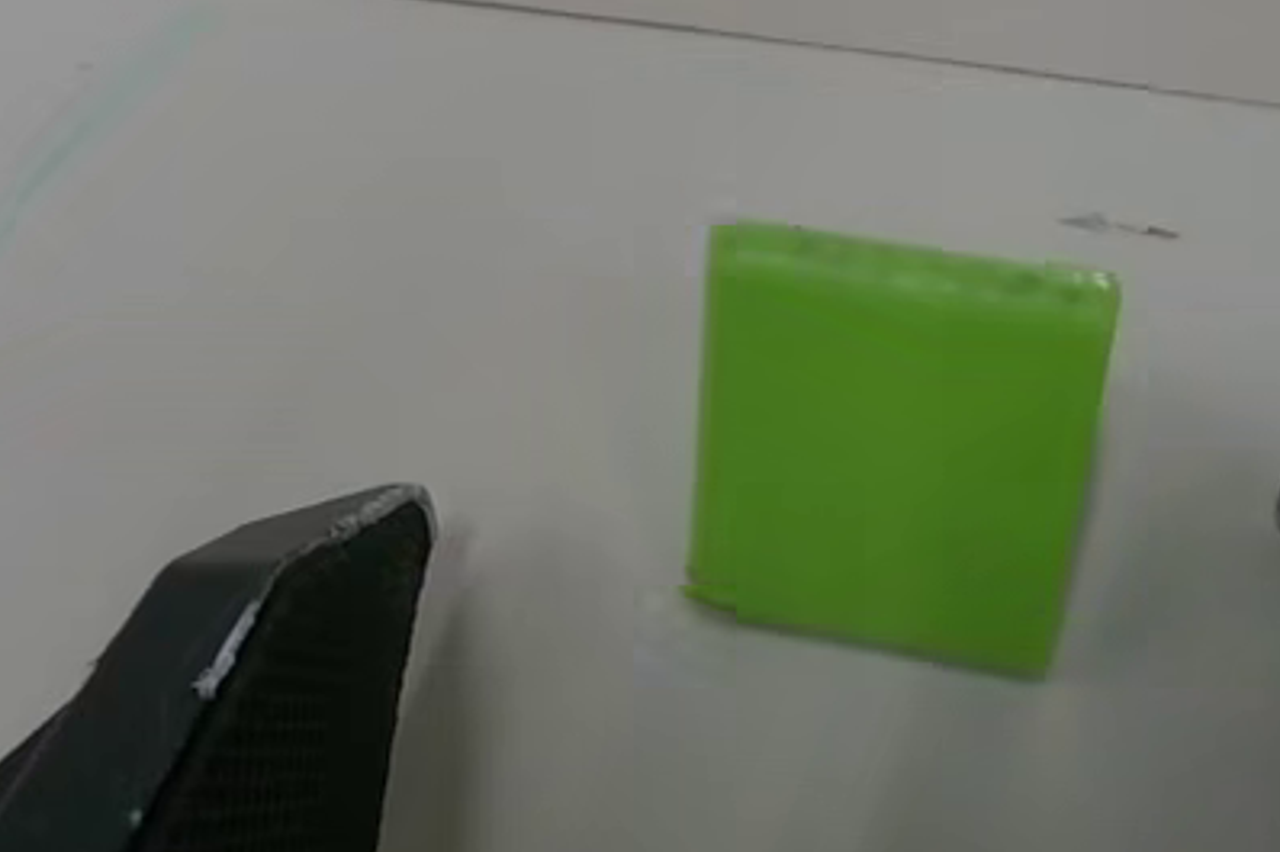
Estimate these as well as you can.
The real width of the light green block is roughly 3 cm.
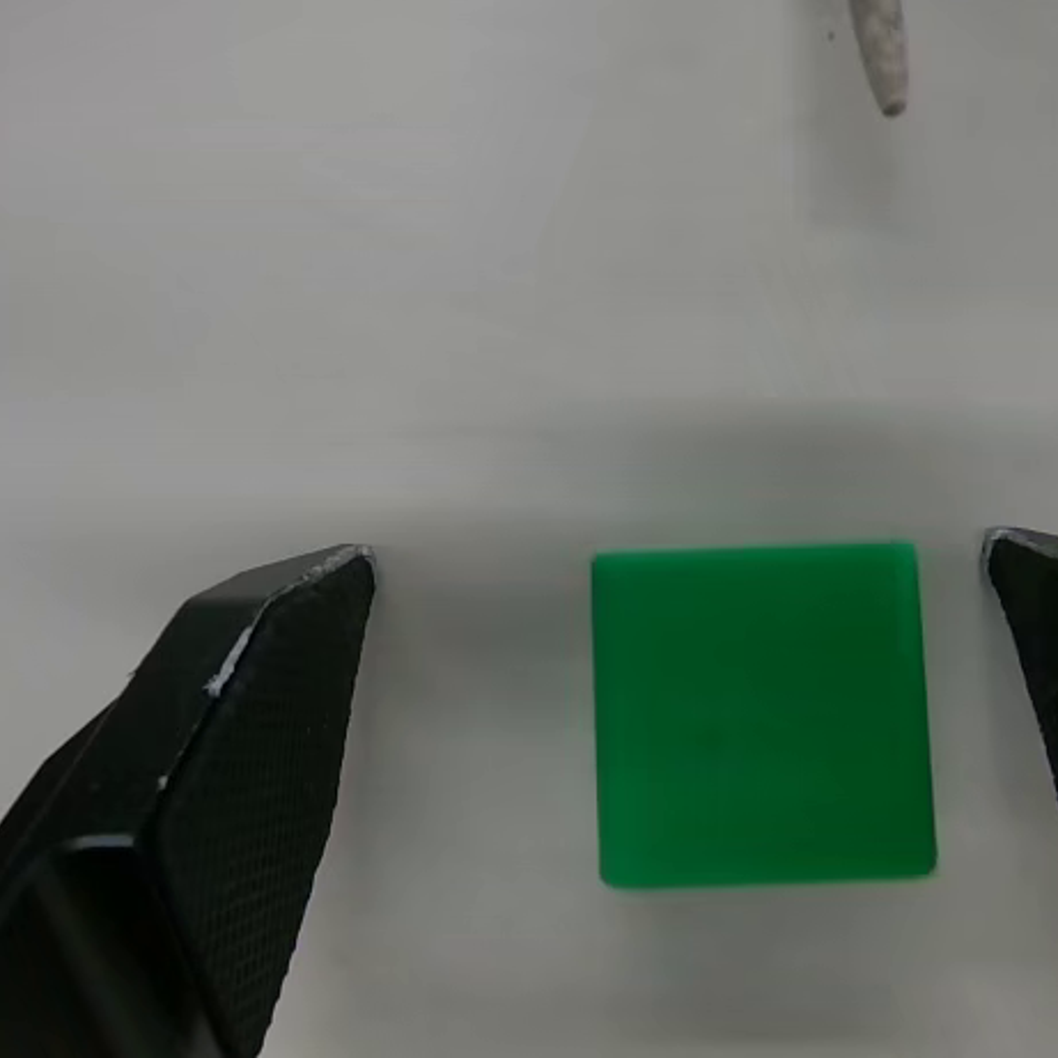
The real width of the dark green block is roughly 3 cm.
